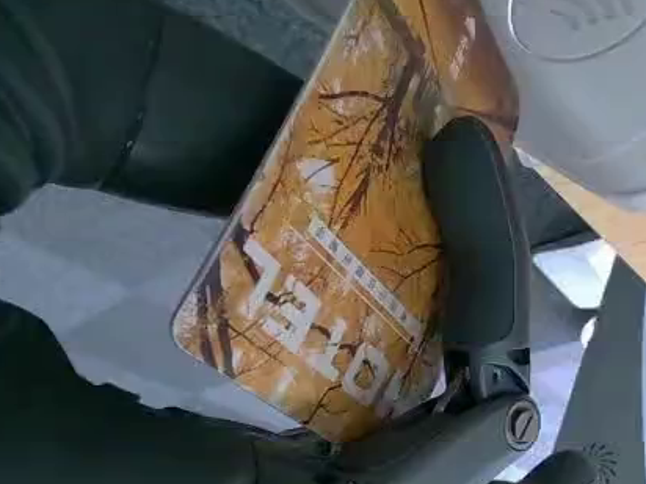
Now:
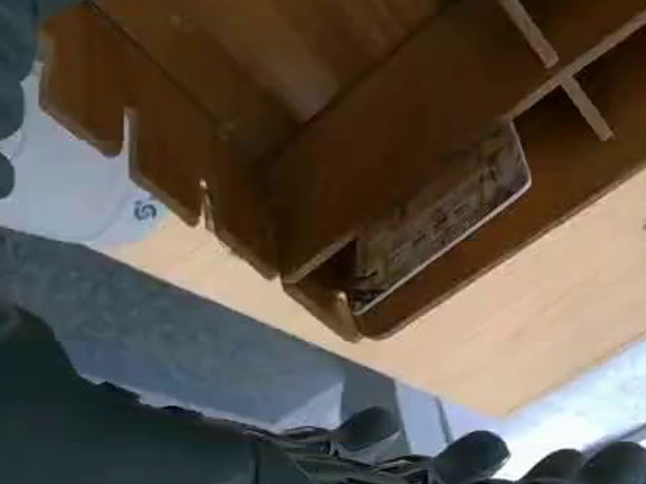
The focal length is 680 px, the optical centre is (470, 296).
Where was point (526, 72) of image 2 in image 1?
out of view
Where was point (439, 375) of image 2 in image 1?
out of view
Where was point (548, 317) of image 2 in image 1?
out of view
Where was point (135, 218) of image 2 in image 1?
out of view
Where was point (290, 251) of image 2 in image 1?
out of view
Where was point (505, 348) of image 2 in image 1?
out of view
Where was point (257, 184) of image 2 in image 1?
out of view
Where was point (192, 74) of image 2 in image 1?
out of view
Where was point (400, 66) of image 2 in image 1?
out of view
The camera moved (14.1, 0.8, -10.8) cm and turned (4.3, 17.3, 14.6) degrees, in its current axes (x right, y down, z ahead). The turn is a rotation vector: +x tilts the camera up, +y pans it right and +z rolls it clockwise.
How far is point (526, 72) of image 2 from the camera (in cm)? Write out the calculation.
Same point in image 1: out of view, so can't triangulate
Estimated depth ≈ 17.9 cm
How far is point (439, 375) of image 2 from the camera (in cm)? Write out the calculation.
Same point in image 1: out of view, so can't triangulate
Estimated depth ≈ 57.7 cm
